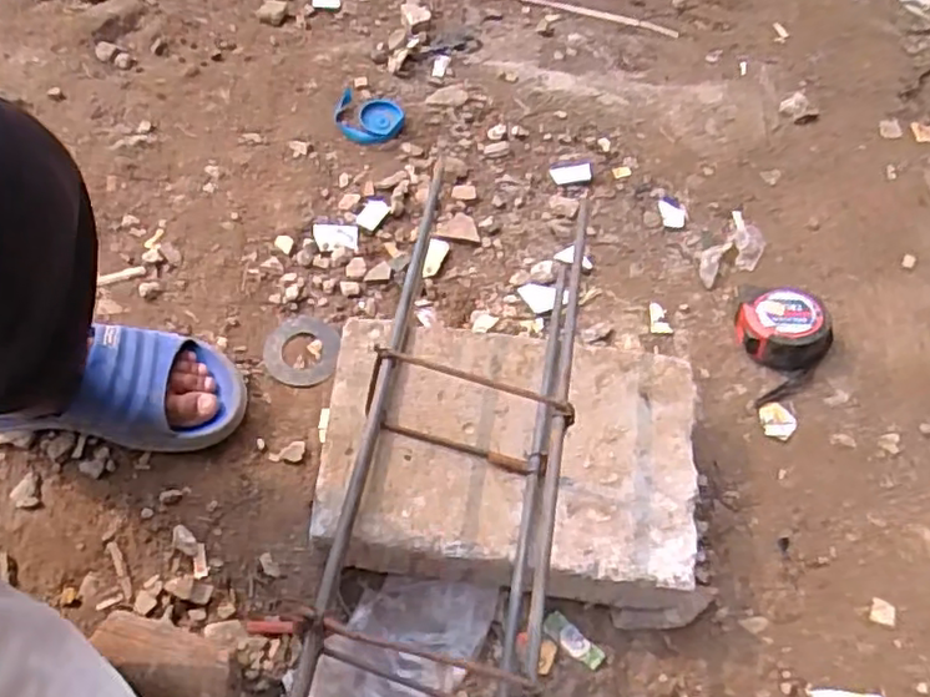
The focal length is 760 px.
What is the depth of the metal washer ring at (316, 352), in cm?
73.6
